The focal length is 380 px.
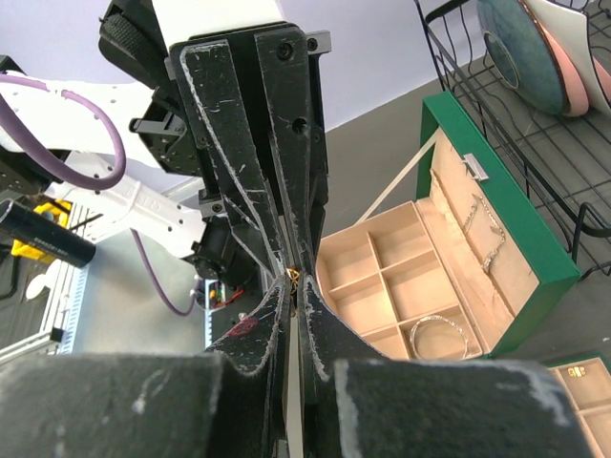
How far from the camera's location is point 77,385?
0.03 metres

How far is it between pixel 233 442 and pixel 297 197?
135 mm

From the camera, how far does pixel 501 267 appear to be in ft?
1.19

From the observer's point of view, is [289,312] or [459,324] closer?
[289,312]

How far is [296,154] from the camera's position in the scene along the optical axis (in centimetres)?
16.8

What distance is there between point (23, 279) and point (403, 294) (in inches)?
110.01

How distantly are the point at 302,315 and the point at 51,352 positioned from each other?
92.3 centimetres

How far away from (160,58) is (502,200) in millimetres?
275

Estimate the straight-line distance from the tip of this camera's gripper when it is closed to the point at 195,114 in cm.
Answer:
9.5

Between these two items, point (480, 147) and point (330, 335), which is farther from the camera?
point (480, 147)

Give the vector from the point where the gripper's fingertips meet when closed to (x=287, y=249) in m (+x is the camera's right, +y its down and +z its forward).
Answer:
(-0.004, -0.013, 0.014)

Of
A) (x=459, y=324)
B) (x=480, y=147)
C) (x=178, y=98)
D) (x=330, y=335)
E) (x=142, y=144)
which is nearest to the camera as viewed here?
(x=330, y=335)

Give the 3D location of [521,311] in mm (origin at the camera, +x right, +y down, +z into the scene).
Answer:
(178, 65, 306)

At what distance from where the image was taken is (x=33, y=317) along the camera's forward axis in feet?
7.12

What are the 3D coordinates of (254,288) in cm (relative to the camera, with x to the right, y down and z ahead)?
(-8.8, 9.7, 64.4)

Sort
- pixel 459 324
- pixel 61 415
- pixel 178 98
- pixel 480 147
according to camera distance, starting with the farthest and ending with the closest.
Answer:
pixel 459 324 > pixel 480 147 > pixel 178 98 > pixel 61 415

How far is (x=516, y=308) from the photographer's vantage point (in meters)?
0.35

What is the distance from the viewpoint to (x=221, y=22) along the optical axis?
0.17 metres

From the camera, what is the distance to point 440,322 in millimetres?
485

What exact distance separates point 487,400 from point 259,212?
13.8cm

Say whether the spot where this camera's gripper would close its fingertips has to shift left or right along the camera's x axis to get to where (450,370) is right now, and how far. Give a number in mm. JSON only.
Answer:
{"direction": "right", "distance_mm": 17}

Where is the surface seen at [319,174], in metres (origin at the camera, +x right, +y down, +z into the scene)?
(0.008, -0.032, 0.208)

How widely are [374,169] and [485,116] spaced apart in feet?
0.66

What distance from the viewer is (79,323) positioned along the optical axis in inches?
31.64

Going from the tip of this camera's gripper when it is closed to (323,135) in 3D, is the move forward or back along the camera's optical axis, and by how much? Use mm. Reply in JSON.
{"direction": "forward", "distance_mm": 54}

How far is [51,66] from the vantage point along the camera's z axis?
0.61 metres

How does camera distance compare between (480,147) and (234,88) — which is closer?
(234,88)
